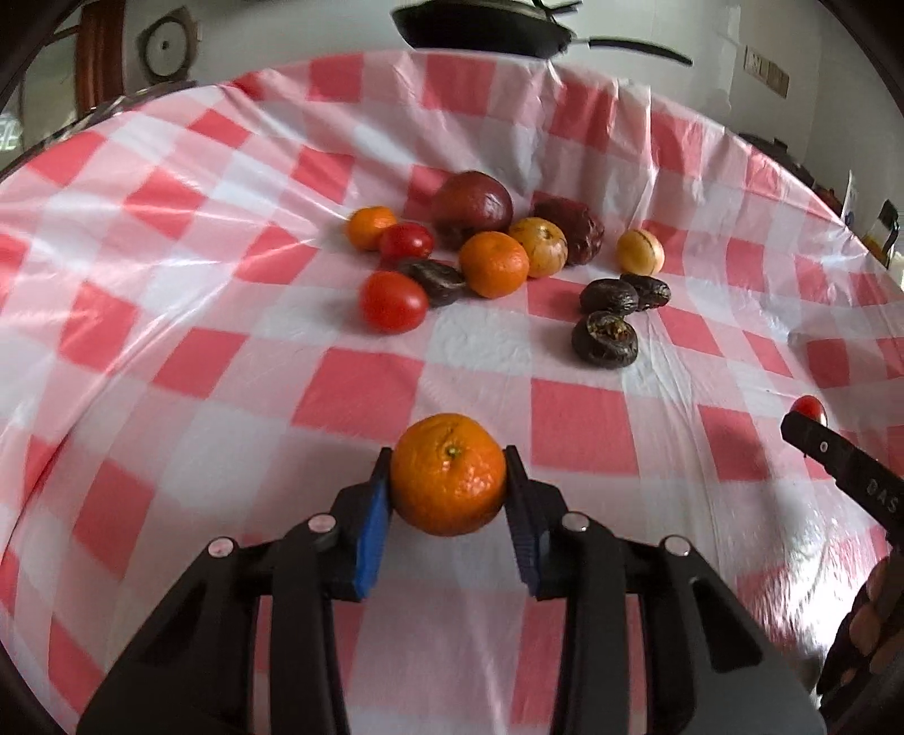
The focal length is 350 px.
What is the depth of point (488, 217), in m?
0.242
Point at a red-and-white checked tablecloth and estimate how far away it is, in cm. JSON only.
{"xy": [226, 362], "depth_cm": 17.4}
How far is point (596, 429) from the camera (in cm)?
16.2
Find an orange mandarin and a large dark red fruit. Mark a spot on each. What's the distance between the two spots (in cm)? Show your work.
Orange mandarin: pixel (448, 474), depth ≈ 9.4 cm
Large dark red fruit: pixel (473, 200), depth ≈ 23.8 cm
Difference across the image ≈ 15.7 cm
Depth difference = 23.8 - 9.4 = 14.4 cm
Distance = √(difference across the image² + depth difference²) = √(15.7² + 14.4²) = 21.3 cm
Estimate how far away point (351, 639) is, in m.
0.091
